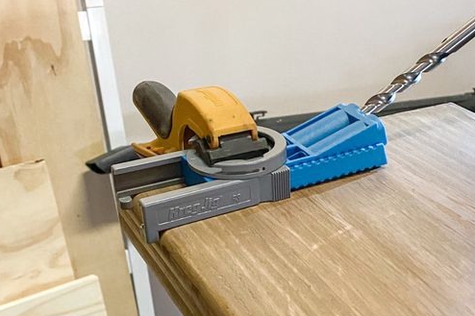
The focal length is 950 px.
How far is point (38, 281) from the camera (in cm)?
76.0
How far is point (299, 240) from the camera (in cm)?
47.3
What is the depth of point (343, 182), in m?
0.530
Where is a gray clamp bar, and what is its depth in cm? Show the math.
Position in the image: (193, 194)
Opposite edges: (114, 192), (289, 192)
Size in pixels = 289 − 114 = 175 px
Real size ≈ 9.3 cm
Depth = focal length × real size / size in pixels = 950 × 9.3 / 175 = 50.5 cm
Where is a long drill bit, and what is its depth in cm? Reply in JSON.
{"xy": [453, 43], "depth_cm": 59.8}
